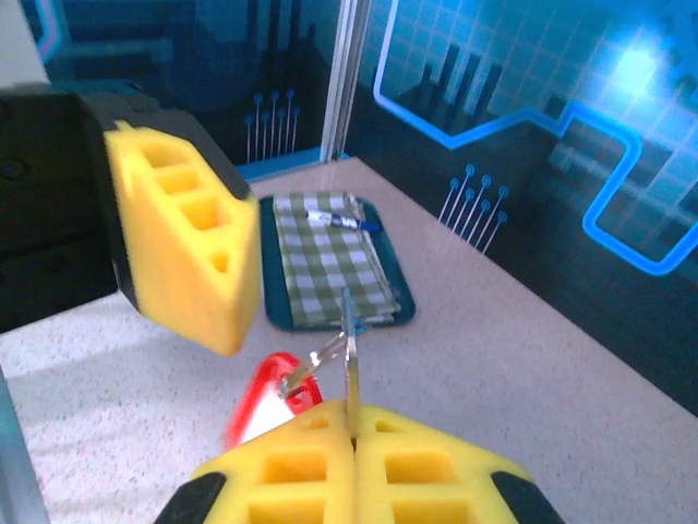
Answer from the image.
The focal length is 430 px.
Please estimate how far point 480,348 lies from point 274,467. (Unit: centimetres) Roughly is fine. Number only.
59

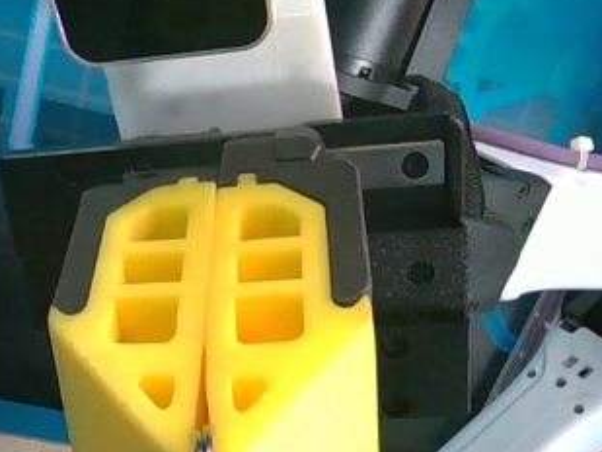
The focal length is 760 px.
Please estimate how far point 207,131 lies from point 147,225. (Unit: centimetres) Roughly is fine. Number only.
4

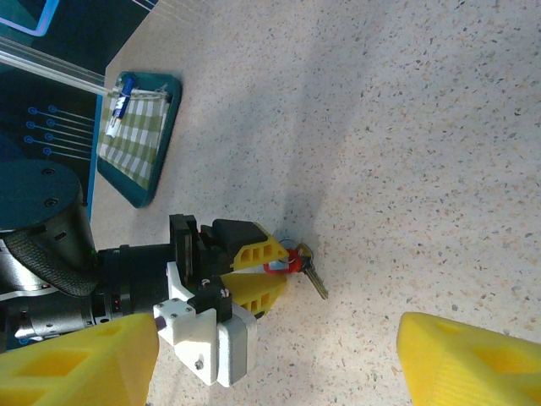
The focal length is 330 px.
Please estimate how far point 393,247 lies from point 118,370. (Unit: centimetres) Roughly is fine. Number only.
20

